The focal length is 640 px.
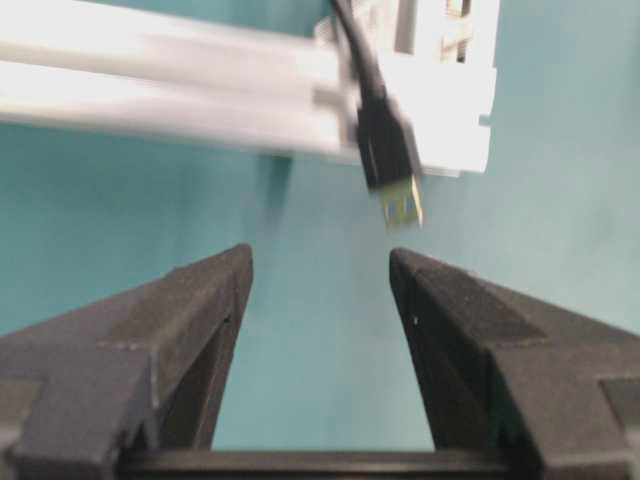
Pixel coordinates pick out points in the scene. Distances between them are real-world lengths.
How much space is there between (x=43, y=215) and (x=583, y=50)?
21.0 cm

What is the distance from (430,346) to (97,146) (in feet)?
0.434

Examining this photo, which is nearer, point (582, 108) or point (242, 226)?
point (242, 226)

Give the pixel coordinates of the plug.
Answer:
(389, 150)

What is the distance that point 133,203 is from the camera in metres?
0.214

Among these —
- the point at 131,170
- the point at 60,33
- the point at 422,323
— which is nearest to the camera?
the point at 422,323

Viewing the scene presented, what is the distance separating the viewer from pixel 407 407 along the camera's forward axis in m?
0.242

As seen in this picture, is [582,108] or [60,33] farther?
[582,108]

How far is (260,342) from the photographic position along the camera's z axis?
0.745 ft

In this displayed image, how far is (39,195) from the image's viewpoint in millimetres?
207

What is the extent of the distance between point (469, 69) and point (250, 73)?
0.240ft

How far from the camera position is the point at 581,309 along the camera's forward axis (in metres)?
0.256

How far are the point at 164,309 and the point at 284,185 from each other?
123 mm

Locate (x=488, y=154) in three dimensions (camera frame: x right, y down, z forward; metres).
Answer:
(0.069, -0.031, 0.242)

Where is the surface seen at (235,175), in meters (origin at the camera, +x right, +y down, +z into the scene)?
(-0.025, -0.021, 0.221)

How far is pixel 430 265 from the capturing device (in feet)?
0.475

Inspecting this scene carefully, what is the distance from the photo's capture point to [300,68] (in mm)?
184

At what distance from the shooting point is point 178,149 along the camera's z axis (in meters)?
0.216
